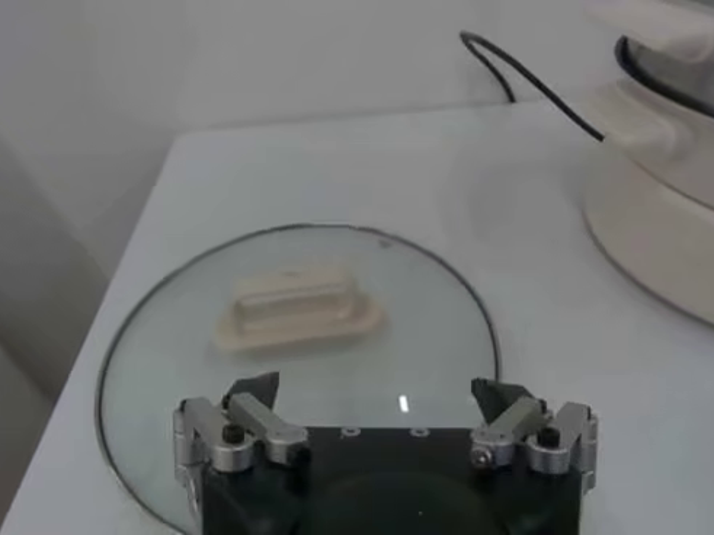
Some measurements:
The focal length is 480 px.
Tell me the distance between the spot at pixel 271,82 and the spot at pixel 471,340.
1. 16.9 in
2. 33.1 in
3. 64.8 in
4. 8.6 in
1
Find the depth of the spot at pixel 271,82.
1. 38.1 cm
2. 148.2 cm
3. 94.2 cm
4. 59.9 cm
4
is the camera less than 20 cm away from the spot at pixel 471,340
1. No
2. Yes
1
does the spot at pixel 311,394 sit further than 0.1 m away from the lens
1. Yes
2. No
1
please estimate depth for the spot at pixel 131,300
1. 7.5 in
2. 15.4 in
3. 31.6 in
2
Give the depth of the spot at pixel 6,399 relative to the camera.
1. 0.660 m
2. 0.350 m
1
